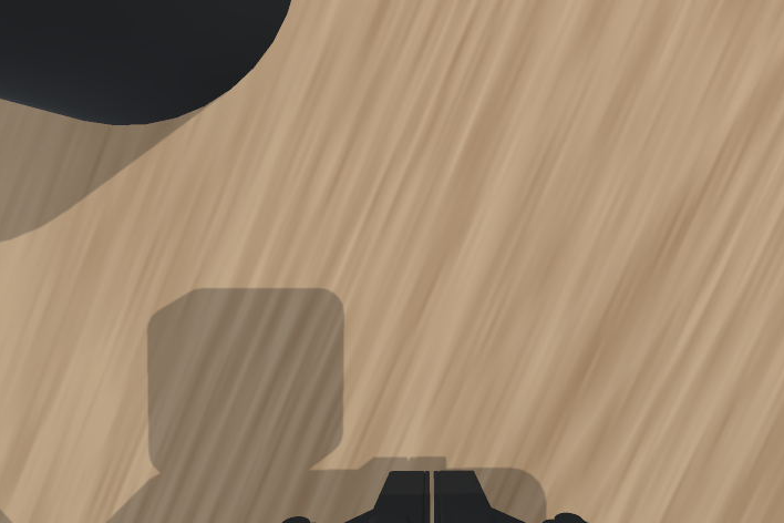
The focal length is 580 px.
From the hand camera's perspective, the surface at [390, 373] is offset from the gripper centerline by 2 cm up.
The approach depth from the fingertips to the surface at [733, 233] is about 2 cm.
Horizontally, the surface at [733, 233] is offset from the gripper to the right.
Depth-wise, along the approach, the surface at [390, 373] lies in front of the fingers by 2 cm.
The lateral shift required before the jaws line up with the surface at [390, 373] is 1 cm left.
